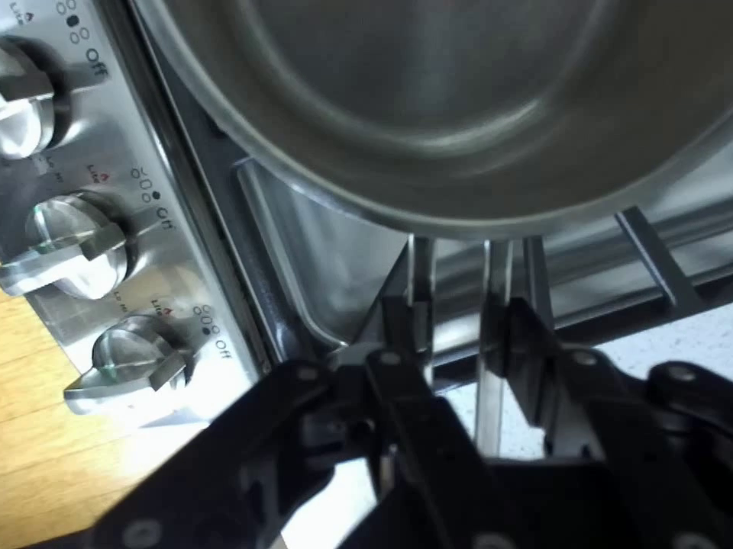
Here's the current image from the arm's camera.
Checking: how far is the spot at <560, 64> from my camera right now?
Somewhere near 170 millimeters.
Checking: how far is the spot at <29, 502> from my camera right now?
Somewhere near 1478 millimeters.
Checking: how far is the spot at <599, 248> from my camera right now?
Somewhere near 292 millimeters.
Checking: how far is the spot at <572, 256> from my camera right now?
Somewhere near 294 millimeters.
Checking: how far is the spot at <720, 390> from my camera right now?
Somewhere near 116 millimeters.
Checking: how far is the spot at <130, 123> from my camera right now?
Somewhere near 238 millimeters.
